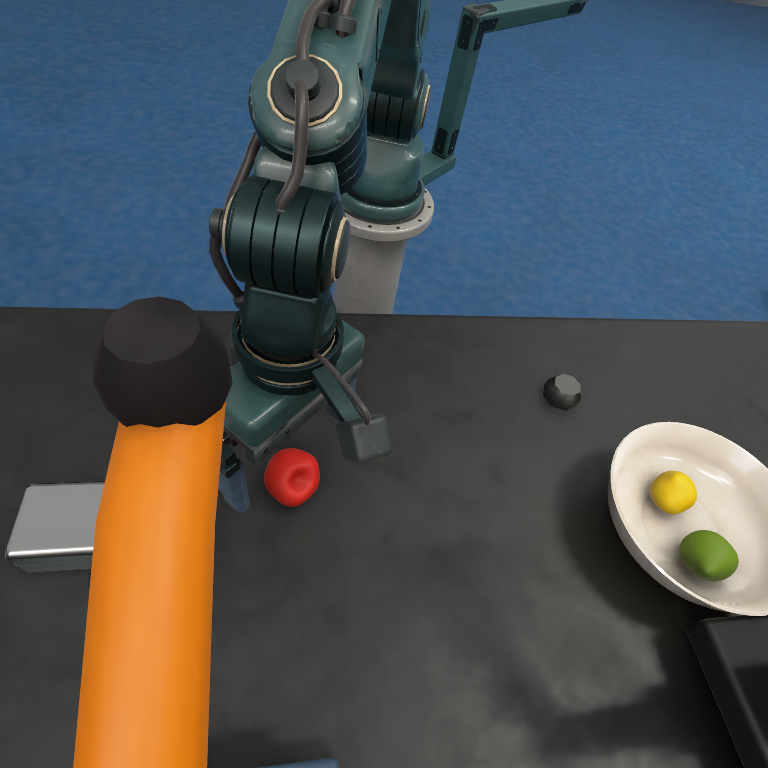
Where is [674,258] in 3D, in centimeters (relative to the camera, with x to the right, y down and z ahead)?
(138.9, -60.0, 244.7)

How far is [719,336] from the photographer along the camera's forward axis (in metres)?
0.72

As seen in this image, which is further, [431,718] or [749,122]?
[749,122]

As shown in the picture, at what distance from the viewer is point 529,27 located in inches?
165.17

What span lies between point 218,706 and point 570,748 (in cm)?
27.0

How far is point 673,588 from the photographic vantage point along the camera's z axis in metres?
0.44

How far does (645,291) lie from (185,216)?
2006 mm

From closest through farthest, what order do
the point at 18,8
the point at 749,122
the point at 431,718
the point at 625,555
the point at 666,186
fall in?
the point at 431,718 < the point at 625,555 < the point at 666,186 < the point at 18,8 < the point at 749,122

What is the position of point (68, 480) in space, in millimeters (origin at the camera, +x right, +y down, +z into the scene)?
(-287, 88, 466)

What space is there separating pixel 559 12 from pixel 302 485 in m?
0.93

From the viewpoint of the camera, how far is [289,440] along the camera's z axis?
1.714 feet

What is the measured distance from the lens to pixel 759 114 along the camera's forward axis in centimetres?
373.2

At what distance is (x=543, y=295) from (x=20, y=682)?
2.09 m

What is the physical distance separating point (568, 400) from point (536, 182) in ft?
8.03

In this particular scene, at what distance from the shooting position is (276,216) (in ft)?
0.79

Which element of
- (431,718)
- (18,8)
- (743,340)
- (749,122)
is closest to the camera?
(431,718)

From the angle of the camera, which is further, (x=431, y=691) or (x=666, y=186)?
(x=666, y=186)

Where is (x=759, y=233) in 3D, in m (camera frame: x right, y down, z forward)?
(1.981, -0.794, 2.699)

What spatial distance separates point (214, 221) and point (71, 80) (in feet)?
10.61

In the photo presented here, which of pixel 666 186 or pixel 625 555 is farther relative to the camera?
pixel 666 186

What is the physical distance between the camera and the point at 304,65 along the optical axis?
0.23m

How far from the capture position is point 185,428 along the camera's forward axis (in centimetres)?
14.1

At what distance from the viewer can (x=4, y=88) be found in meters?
2.54
